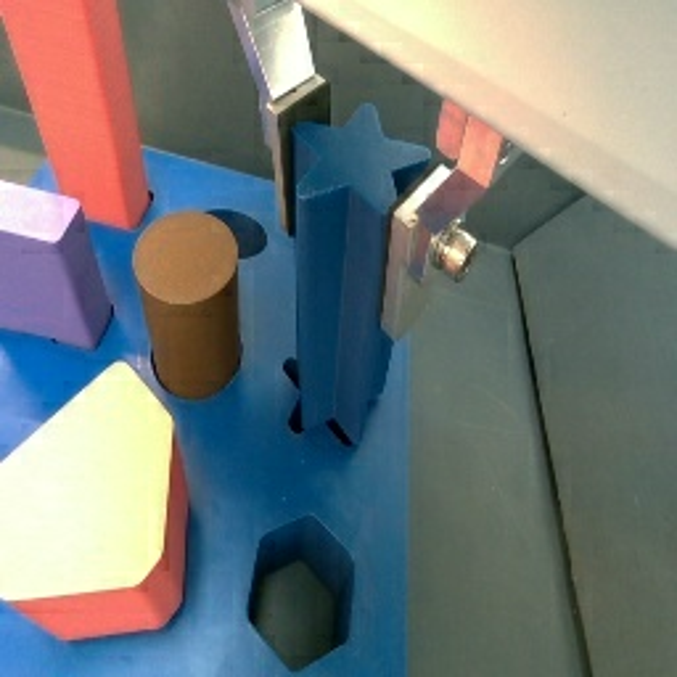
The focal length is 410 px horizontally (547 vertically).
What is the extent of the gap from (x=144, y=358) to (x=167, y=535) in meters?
0.095

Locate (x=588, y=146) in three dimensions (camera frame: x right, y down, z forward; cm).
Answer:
(3.9, -2.2, 6.2)

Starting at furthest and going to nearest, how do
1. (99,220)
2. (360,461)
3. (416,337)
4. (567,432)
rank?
(416,337), (567,432), (99,220), (360,461)

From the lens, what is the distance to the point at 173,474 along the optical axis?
12.9 cm

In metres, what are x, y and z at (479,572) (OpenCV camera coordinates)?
(0.082, 0.096, 0.225)

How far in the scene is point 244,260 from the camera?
237mm

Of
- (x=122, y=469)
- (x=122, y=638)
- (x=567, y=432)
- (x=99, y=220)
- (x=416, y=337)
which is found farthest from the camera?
(x=416, y=337)

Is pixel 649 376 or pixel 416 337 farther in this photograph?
pixel 416 337

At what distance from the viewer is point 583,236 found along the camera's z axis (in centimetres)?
30.6

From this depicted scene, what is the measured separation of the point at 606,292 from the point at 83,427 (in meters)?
0.305

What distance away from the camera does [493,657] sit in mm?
206

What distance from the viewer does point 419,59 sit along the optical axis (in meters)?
0.077

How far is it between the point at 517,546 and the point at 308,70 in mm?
218

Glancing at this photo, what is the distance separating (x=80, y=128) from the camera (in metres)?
0.198

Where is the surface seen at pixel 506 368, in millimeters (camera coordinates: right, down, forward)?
(127, 17, 296)

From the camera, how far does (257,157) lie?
345 millimetres

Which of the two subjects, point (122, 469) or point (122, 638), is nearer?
point (122, 469)

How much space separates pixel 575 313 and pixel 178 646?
0.282m

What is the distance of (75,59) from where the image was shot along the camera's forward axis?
0.178 metres

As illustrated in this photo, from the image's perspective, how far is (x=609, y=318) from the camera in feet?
0.877

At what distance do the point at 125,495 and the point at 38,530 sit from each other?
22 millimetres

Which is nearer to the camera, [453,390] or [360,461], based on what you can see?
[360,461]

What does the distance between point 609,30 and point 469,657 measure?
0.700 ft
